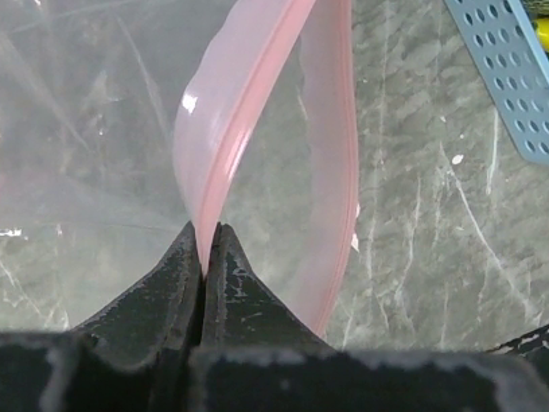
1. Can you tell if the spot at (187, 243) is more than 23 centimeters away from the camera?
nope
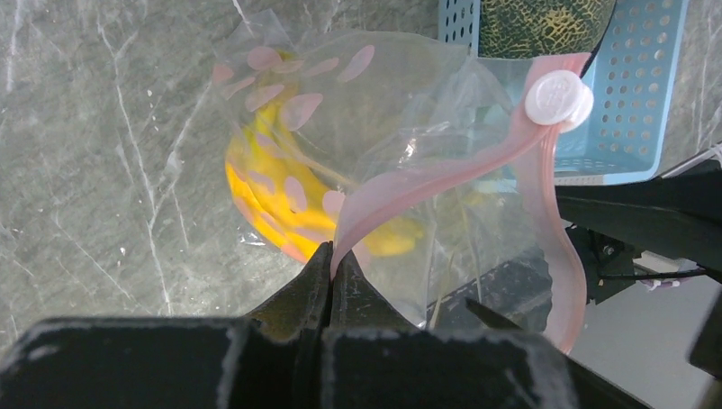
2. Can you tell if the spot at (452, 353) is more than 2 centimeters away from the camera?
yep
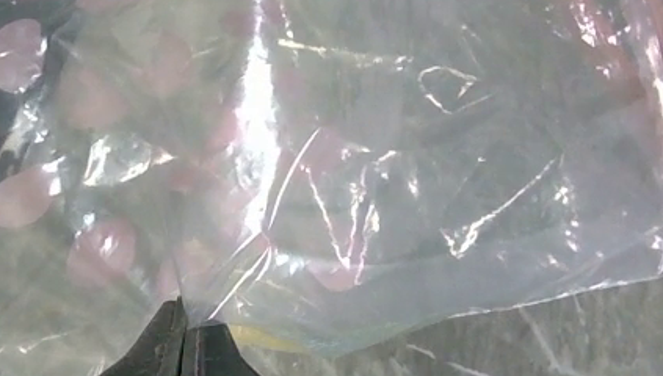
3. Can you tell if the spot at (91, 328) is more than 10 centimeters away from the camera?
yep
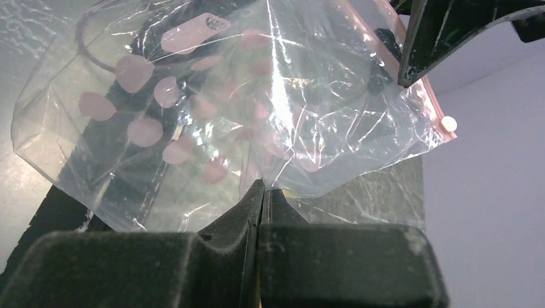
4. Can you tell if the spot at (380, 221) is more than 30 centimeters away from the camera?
yep
